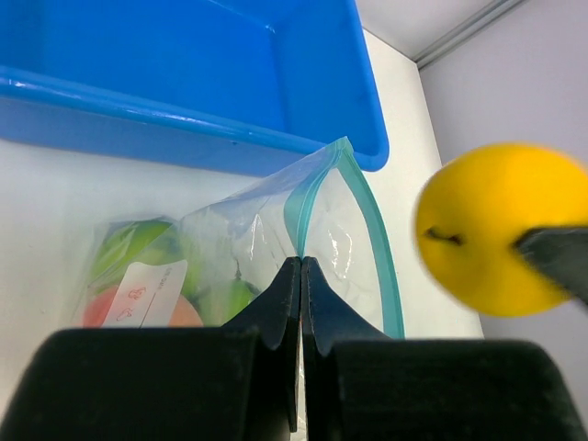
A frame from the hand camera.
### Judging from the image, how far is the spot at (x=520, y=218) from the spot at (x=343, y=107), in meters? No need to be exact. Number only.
0.34

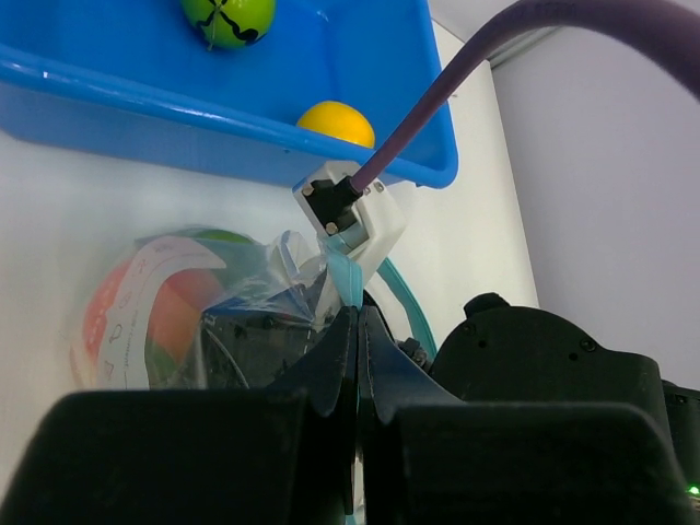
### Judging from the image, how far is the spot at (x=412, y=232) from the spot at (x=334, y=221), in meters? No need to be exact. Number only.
0.38

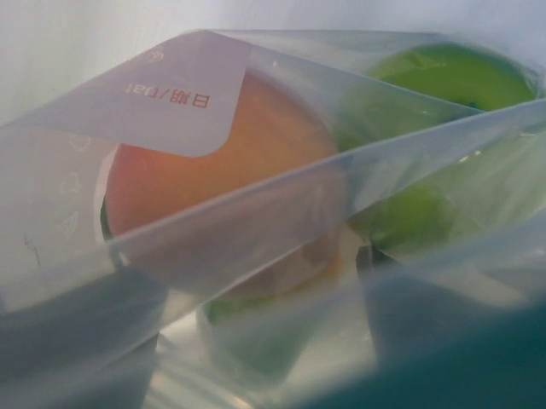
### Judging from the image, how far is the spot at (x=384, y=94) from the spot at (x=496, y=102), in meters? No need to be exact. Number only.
0.05

